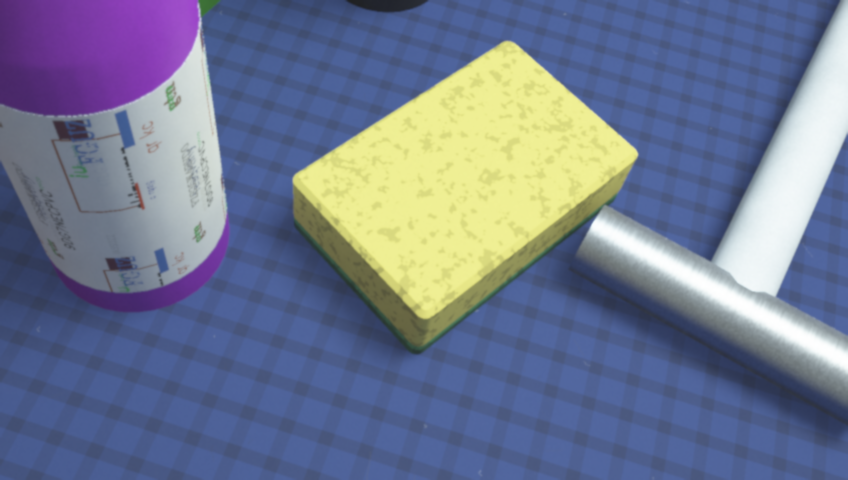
Along the camera's viewing axis, the spot at x=22, y=197 is 27 centimetres out.
Along the camera's viewing axis, the sponge @ x=459, y=193 is 31 centimetres out.
Along the camera's viewing axis, the spot at x=36, y=224 is 28 centimetres out.
Along the camera's viewing axis, the spot at x=591, y=176 is 32 centimetres out.
